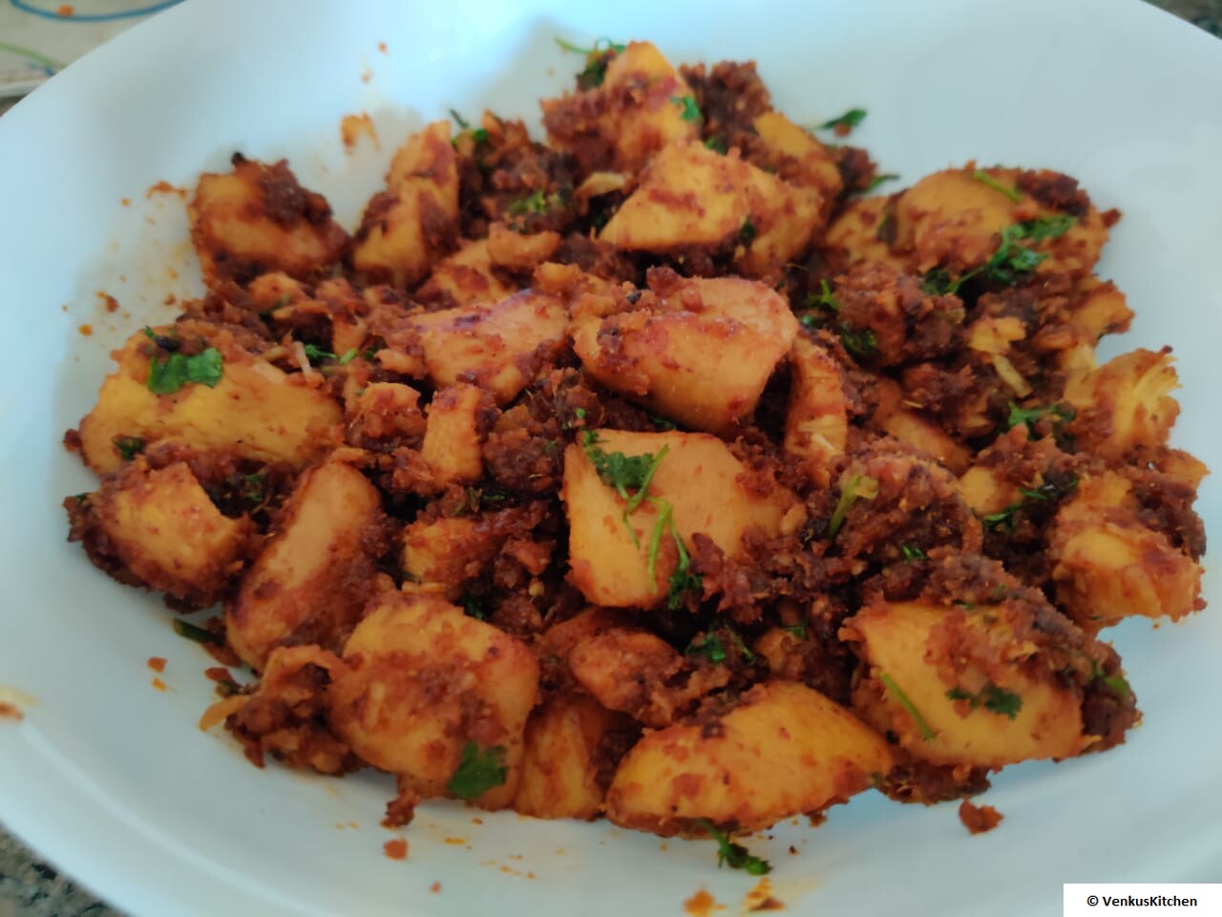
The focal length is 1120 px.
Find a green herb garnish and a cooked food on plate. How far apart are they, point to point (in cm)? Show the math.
Green herb garnish: at (990, 699), depth: about 15.9 cm
Cooked food on plate: at (655, 468), depth: about 17.5 cm
Offset in the image plane: about 5.7 cm
Depth offset = 17.5 - 15.9 = 1.6 cm
Distance = sqrt(offset in the image plane^2 + depth offset^2) = sqrt(5.7^2 + 1.6^2) = 5.9 cm
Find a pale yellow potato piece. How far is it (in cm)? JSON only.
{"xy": [748, 764], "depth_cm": 15.5}
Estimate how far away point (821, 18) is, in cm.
24.8
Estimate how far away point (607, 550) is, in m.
0.170
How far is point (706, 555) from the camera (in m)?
0.171
